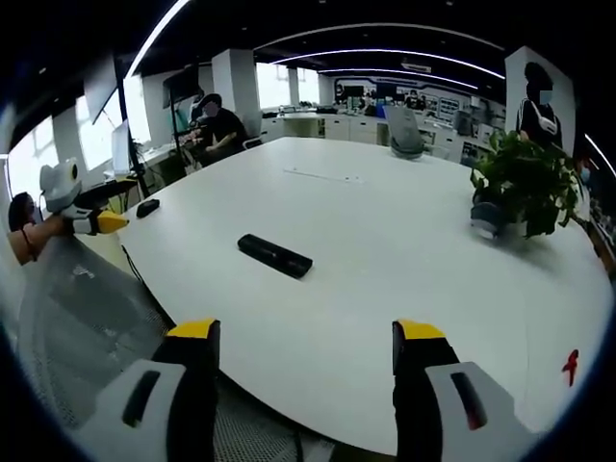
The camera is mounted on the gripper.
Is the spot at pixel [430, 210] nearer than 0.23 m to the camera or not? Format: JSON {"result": false}
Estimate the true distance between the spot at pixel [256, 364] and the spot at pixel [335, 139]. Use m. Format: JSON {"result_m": 3.08}
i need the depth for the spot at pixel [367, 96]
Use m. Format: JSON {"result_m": 4.61}
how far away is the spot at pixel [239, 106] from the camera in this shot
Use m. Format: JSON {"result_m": 3.76}
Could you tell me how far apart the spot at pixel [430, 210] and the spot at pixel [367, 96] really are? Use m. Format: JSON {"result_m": 5.77}
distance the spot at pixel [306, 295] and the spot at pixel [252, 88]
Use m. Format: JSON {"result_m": 5.17}
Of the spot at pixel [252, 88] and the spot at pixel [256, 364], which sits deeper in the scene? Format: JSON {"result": "spot at pixel [252, 88]"}
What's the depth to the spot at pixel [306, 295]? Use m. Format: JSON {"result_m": 0.29}
